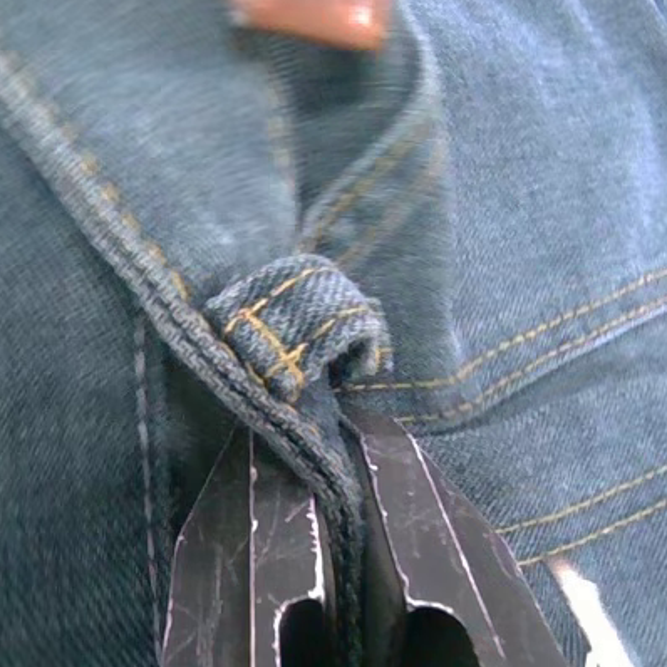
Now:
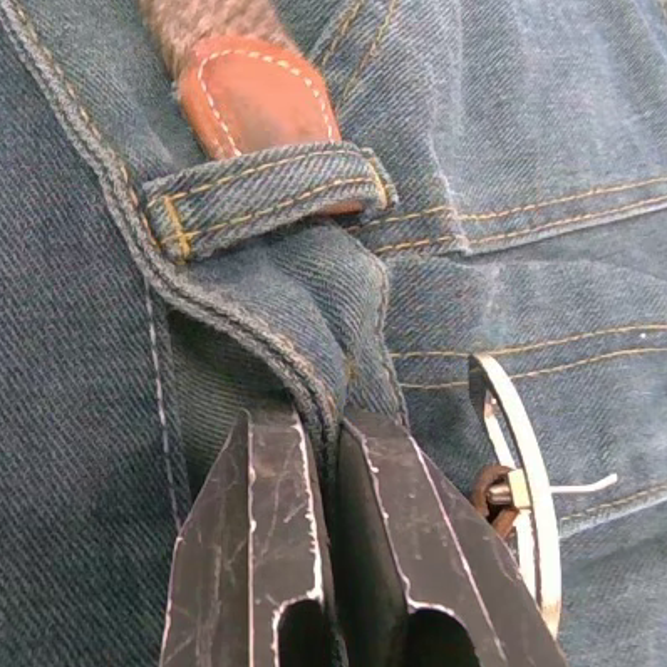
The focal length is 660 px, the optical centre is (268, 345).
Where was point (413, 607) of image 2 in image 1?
on the gripper
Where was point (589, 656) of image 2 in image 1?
out of view
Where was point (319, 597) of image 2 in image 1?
on the gripper
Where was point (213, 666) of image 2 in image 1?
on the gripper
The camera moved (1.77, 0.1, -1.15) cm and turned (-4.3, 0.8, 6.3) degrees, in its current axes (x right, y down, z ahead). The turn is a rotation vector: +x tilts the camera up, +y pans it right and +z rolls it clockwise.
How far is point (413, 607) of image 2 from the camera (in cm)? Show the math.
Match in image 1: it moves with the camera, so can't triangulate
Estimated depth ≈ 5.7 cm
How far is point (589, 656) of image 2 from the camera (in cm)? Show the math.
Match in image 1: out of view, so can't triangulate
Estimated depth ≈ 11.6 cm
